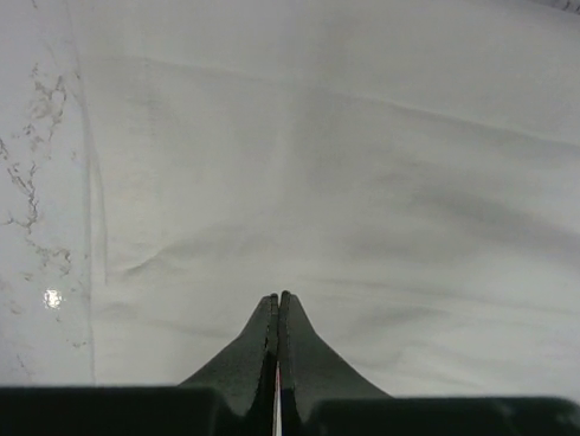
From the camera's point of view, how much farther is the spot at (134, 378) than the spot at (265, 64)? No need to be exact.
It's 0.13 m deeper.
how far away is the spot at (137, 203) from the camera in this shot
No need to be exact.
It's about 0.20 m away.
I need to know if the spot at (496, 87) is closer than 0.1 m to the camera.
nope
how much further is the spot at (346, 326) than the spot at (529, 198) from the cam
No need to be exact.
By about 0.06 m.
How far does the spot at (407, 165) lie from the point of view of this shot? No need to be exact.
The spot at (407, 165) sits about 0.18 m away.
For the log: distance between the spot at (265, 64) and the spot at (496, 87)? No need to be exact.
Estimated: 0.08 m.
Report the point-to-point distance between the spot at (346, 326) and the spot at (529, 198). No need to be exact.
0.11 m or so.
